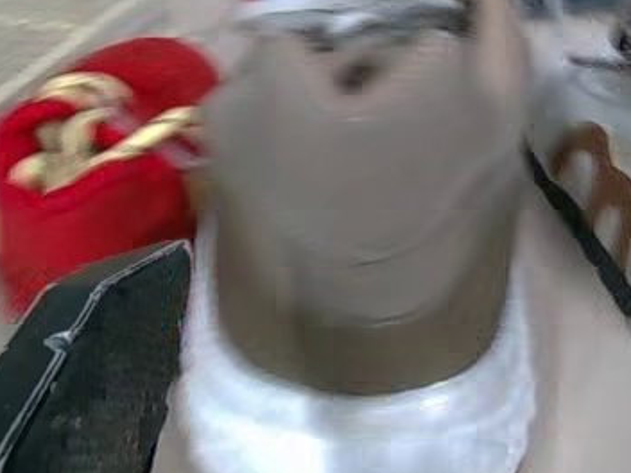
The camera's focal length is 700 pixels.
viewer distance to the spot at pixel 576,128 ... 222mm
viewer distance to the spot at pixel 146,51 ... 264mm
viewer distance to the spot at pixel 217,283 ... 174mm
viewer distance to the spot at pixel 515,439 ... 176mm
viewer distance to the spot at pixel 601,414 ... 196mm
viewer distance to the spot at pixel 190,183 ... 209mm
